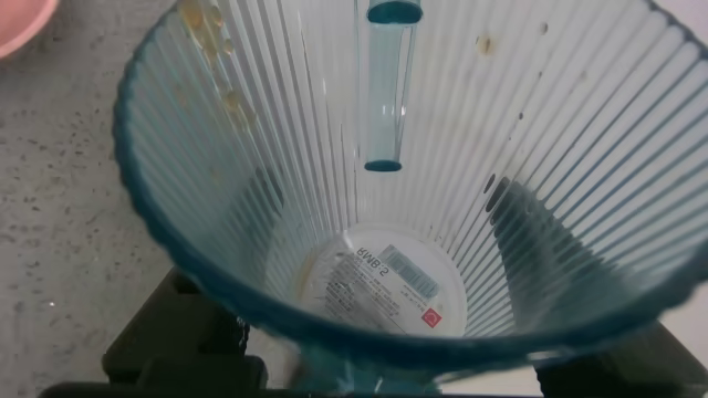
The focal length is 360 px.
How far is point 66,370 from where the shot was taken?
0.193 meters

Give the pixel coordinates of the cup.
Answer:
[277, 144]

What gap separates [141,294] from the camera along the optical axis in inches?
8.98

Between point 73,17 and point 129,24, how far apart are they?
33 mm

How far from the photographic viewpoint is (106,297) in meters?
0.212

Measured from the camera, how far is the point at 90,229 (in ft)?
0.683

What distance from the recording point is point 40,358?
18.5 centimetres

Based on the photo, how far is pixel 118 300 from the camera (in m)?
0.218

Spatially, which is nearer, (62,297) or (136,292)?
(62,297)

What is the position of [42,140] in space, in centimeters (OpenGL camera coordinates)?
(-16.8, 3.4, -19.3)

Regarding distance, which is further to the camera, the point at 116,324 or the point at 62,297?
the point at 116,324

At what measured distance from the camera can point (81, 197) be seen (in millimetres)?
206

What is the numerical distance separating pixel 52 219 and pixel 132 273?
53mm

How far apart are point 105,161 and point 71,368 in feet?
0.389

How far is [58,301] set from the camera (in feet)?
0.632

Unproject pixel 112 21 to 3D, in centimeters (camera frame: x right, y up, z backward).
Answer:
(-15.3, 11.7, -22.8)
